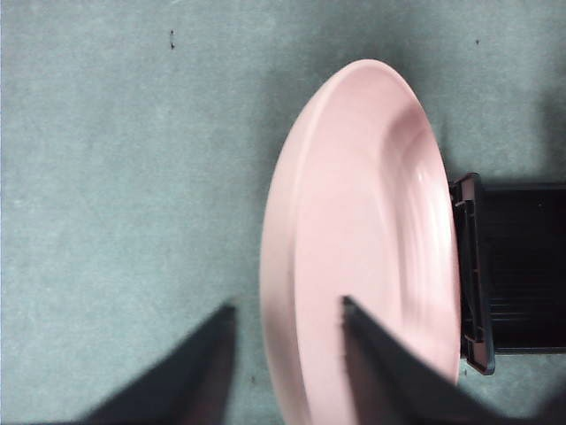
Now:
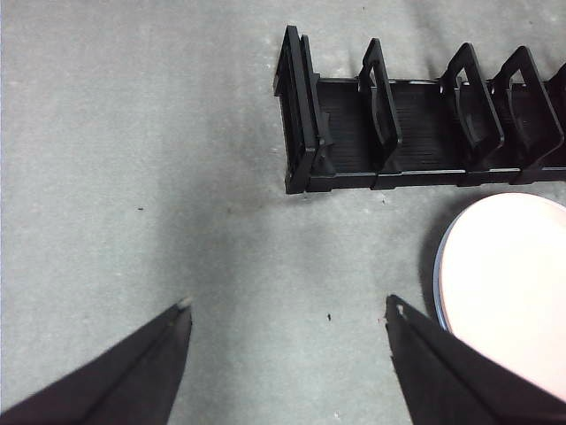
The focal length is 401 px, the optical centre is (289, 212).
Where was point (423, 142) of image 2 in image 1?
[540, 287]
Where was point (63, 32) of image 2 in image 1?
[69, 124]
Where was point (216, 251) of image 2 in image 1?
out of view
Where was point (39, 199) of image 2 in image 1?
[48, 353]
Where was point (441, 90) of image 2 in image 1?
out of view
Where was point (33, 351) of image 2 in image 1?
out of view
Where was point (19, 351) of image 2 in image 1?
out of view
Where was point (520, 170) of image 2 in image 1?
out of view
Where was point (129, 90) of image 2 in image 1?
[143, 206]
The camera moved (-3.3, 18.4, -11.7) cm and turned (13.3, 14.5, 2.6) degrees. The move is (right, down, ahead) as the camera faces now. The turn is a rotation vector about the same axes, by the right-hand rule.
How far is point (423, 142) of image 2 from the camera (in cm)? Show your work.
Same point in image 1: (540, 287)
Lens distortion: small
Without the rotation = (540, 287) rotated by (-13.3, -14.5, -2.6) degrees = (432, 366)
Disparity in y = 366 - 142 = 224 px
Pixels from centre = 366 - 212 = 154 px
Depth = (focal length × move down - pixels from centre × move ahead) / disparity = (401 × 18.4 - 154 × (-11.7)) / 224 = (7378.4 - (-1801.8)) / 224 = 9180.2 / 224 = 41.0 cm
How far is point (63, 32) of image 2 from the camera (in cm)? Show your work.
Same point in image 1: (69, 124)
Lens distortion: small
Without the rotation = (69, 124) rotated by (-13.3, -14.5, -2.6) degrees = (-83, 225)
Disparity in y = 225 - 32 = 193 px
Pixels from centre = 225 - 212 = 13 px
Depth = (focal length × move down - pixels from centre × move ahead) / disparity = (401 × 18.4 - 13 × (-11.7)) / 193 = (7378.4 - (-152.1)) / 193 = 7530.5 / 193 = 39.0 cm
